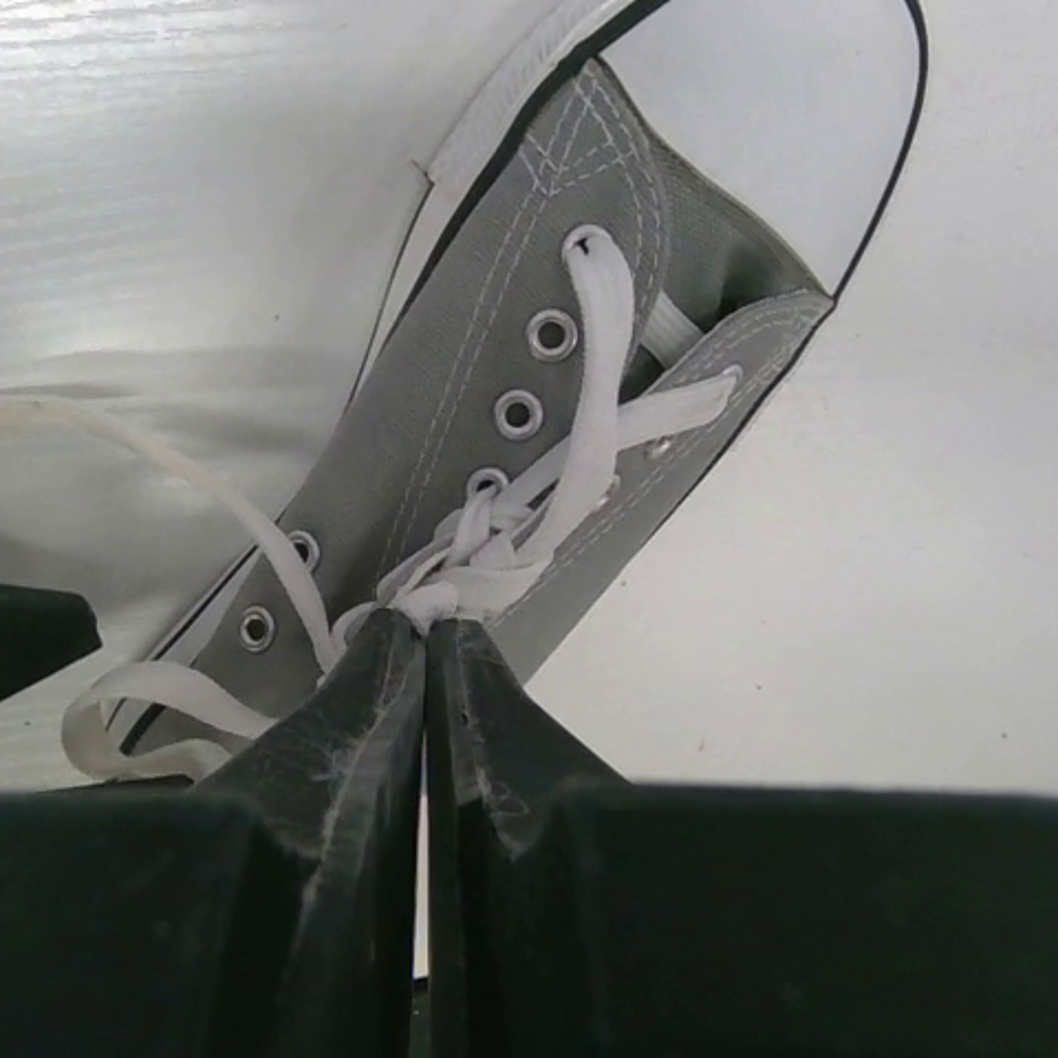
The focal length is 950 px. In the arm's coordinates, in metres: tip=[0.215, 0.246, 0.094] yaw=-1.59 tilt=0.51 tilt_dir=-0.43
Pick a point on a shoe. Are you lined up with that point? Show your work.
Shoe: pixel (666, 164)
Going straight down, the gripper lands at: (404, 587)
Gap right in the image ≈ 0.052 m
Gap up in the image ≈ 0.069 m
Image right, in the arm's axes = (cos(yaw), sin(yaw)) = (cos(-1.59), sin(-1.59)) = (-0.019, -1.000)
Image up, in the arm's axes = (-sin(yaw), cos(yaw)) = (1.000, -0.019)
Move = gap right × image right + gap up × image up = 0.052 × (-0.019, -1.000) + 0.069 × (1.000, -0.019) = (0.068, -0.053) m
Target = tip + move = (0.215, 0.246) + (0.068, -0.053) = (0.283, 0.193) m
Distance to move = √(0.068² + (-0.053)²) = 0.086 m
Lined up (within 0.02 m)? 0.086 ≥ 0.02, so no
